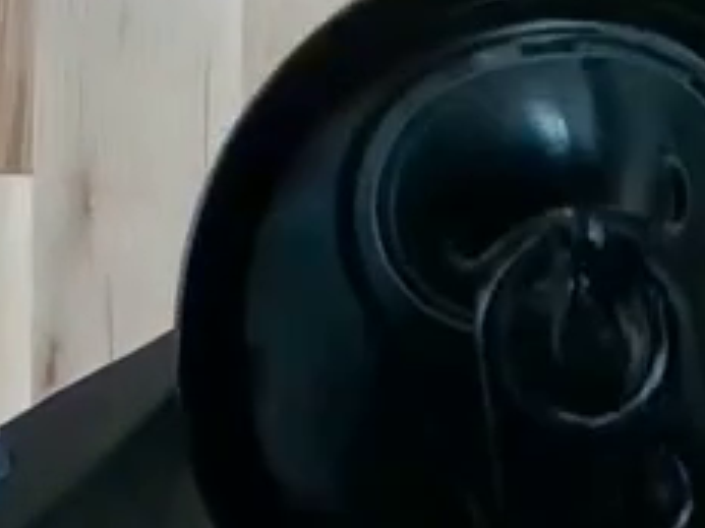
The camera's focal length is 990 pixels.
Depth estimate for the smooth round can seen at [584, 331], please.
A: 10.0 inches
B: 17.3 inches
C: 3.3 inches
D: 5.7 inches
C
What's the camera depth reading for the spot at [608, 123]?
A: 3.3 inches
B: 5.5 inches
A
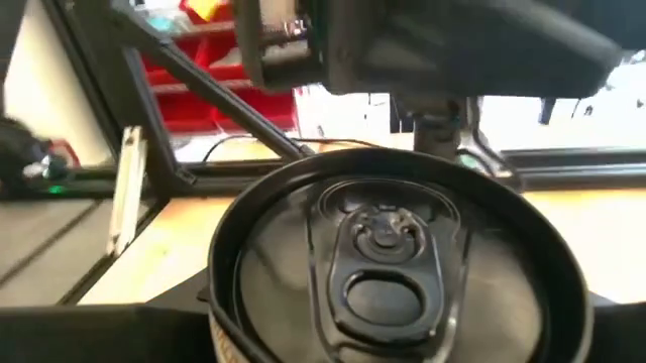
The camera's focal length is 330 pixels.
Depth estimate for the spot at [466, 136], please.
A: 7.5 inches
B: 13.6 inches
B
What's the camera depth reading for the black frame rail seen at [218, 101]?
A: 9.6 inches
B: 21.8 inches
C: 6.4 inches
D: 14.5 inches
D
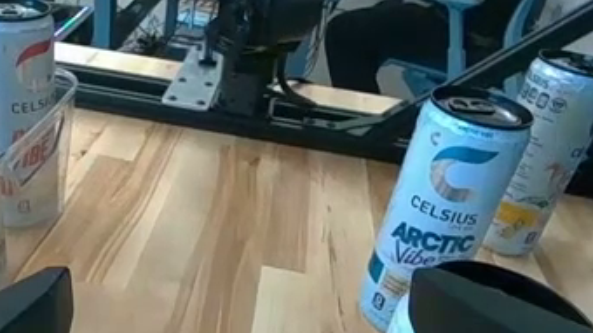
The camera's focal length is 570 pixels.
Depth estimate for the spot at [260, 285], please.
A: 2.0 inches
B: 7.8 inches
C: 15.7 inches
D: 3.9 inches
C
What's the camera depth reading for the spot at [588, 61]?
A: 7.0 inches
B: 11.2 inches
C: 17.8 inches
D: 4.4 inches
C
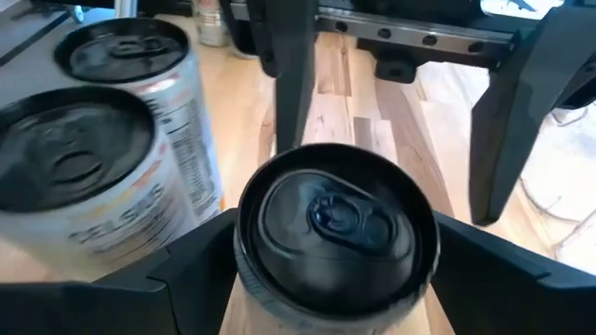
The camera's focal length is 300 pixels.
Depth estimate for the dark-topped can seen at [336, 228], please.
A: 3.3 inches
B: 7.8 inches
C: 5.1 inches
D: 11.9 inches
A
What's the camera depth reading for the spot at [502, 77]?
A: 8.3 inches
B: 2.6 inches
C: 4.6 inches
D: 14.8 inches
C
